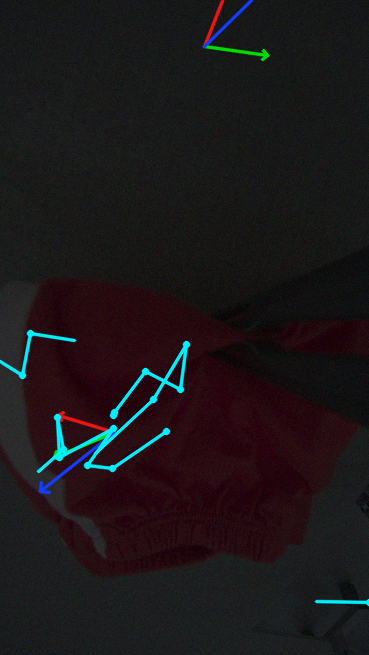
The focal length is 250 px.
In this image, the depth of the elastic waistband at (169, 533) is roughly eleven centimetres.
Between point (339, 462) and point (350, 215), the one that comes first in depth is point (350, 215).
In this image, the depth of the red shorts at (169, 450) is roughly ten centimetres.
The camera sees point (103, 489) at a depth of ten centimetres.
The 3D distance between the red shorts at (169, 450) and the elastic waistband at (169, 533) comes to four centimetres.
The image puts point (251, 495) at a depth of eleven centimetres.
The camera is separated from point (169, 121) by ten centimetres.
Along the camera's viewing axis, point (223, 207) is eleven centimetres out.
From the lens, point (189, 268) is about twelve centimetres away.
